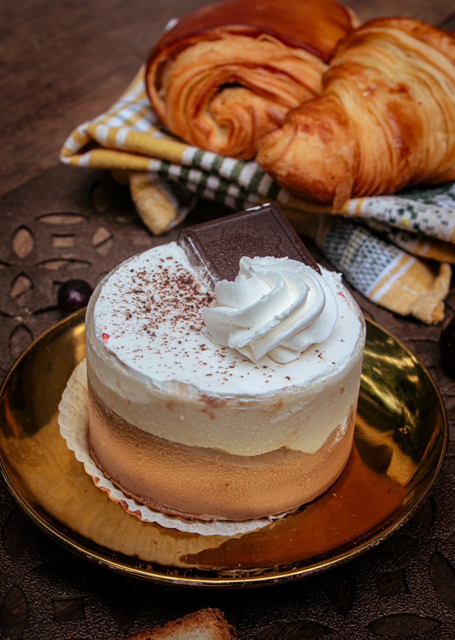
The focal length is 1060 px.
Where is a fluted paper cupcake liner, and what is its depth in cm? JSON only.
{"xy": [141, 511], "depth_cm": 30.6}
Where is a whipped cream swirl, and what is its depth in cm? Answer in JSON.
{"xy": [272, 309], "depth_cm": 29.4}
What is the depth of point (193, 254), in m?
0.33
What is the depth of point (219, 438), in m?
0.29
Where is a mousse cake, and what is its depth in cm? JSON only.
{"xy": [224, 372], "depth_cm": 28.9}
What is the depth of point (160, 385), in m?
0.28
